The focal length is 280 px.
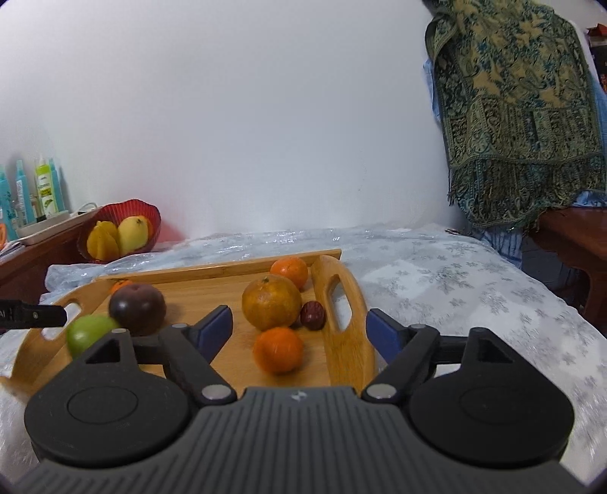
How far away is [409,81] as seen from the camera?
1.826 ft

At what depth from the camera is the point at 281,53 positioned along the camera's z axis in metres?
0.549

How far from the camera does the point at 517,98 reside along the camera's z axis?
0.449 m

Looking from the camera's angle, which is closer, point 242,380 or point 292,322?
point 242,380

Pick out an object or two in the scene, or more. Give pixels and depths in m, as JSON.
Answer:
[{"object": "large orange", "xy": [271, 301], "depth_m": 0.225}, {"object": "tangerine", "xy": [279, 349], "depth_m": 0.185}, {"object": "patterned cloth", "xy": [511, 113], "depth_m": 0.456}]

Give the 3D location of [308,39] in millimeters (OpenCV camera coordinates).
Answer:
(17, -474, 535)

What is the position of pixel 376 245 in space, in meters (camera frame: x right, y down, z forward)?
(0.125, 0.005, 0.456)

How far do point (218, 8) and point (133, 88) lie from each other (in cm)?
30.7

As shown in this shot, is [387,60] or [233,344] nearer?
[233,344]

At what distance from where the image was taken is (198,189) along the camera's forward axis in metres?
0.664

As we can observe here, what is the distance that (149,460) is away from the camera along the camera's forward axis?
33mm

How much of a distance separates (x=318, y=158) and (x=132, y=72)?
1.854ft

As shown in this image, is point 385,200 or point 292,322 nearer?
point 292,322

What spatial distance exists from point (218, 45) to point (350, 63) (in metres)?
0.320

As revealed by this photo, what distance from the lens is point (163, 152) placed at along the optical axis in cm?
63.5

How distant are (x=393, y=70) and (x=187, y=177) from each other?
1.864 feet

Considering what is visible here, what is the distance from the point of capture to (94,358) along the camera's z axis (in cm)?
6.4

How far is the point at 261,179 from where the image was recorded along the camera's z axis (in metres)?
0.651
